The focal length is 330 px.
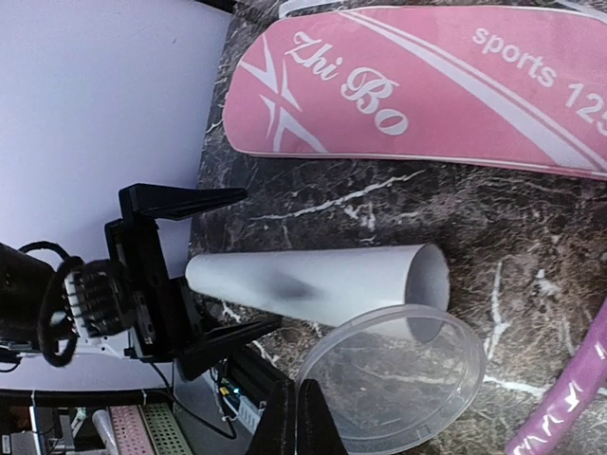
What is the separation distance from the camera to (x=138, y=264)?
19.7 centimetres

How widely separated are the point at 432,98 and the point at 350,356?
8.55 inches

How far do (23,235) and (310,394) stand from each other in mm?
695

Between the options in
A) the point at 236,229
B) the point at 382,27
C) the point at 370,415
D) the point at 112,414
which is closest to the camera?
the point at 370,415

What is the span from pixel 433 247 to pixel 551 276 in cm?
8.4

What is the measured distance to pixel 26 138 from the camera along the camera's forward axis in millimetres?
486

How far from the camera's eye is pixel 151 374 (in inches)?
27.36

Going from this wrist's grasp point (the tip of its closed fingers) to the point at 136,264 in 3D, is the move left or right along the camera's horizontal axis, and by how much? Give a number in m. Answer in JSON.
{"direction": "left", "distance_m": 0.105}

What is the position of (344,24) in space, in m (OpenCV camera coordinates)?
(0.057, -0.233, 0.318)

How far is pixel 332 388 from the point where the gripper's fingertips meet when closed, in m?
0.02

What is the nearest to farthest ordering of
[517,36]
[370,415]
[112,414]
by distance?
[370,415]
[517,36]
[112,414]

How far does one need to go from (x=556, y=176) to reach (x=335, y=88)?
249 millimetres

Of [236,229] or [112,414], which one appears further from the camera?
[112,414]

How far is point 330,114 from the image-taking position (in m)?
0.34

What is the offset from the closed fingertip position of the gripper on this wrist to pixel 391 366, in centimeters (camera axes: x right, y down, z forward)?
(3.4, -0.2, 1.3)

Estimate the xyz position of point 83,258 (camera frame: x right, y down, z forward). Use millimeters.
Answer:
(-441, 62, 581)

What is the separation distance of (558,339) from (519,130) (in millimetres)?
140

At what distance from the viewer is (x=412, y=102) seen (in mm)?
249

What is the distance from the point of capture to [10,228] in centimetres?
48.3

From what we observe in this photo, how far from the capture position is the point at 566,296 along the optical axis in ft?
0.49

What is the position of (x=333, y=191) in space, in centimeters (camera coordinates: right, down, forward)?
(4.0, -3.8, 33.4)

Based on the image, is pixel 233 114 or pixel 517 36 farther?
pixel 233 114

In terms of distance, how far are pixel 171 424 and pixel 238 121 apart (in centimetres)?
71.0

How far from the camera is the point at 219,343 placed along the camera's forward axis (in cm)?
20.1

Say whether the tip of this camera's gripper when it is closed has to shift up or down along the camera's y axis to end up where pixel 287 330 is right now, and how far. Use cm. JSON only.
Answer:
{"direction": "down", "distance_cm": 6.9}

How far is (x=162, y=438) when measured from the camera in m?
0.61
